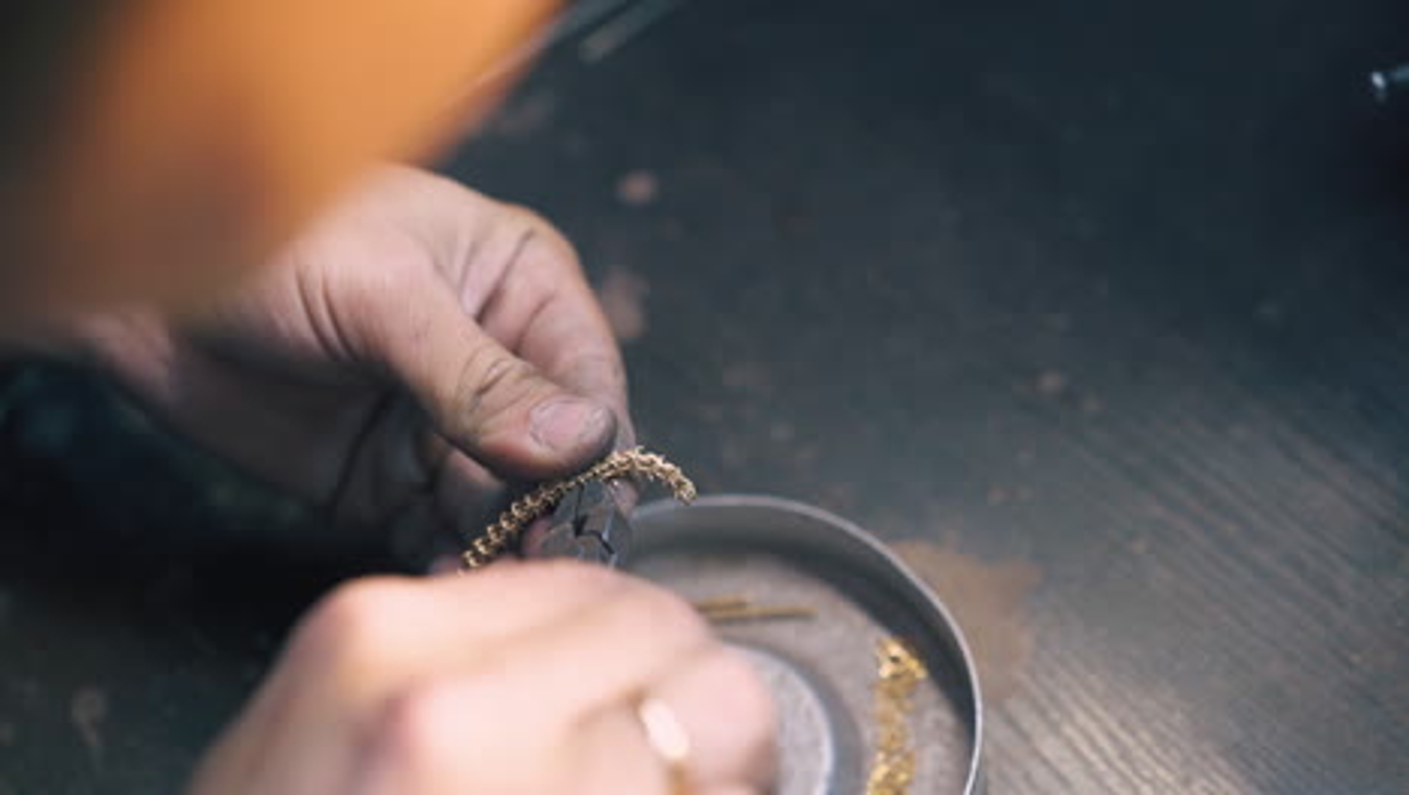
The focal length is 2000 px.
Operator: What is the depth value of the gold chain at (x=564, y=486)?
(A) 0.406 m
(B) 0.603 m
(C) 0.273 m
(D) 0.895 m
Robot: (A) 0.406 m
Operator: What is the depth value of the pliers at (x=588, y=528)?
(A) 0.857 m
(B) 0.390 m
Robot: (B) 0.390 m
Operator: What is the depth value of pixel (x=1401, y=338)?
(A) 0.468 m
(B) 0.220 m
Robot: (A) 0.468 m
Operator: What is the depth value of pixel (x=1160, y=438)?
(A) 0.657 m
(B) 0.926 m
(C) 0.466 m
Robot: (C) 0.466 m
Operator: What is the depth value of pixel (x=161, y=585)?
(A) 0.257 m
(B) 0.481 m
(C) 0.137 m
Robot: (B) 0.481 m
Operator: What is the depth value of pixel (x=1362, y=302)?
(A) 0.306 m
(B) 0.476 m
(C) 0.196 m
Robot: (B) 0.476 m
